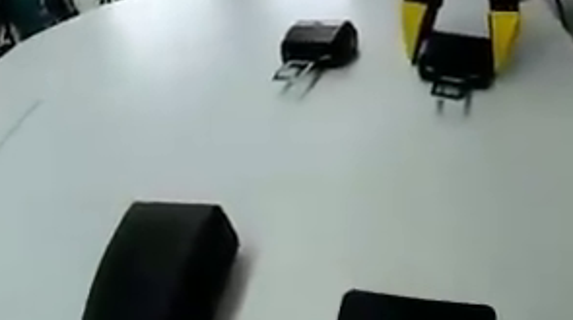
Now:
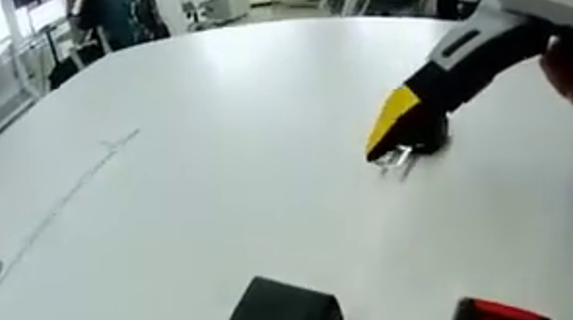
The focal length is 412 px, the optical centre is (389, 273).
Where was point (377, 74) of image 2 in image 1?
[282, 7]
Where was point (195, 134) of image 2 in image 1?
[92, 91]
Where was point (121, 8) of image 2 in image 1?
[31, 1]
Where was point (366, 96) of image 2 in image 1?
[275, 29]
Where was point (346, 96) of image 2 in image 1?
[248, 28]
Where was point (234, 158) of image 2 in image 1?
[129, 103]
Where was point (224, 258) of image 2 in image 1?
[113, 200]
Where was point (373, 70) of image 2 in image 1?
[278, 4]
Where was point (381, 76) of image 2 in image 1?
[286, 8]
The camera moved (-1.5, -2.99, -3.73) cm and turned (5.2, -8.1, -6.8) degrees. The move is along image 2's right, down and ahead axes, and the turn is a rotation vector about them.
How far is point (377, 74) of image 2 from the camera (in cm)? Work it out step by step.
In image 1: (282, 7)
Lens distortion: too large to triangulate
Depth by eye ~ 43.5 cm
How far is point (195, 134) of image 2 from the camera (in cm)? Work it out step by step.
In image 1: (92, 91)
Lens distortion: too large to triangulate
Depth by eye ~ 37.1 cm
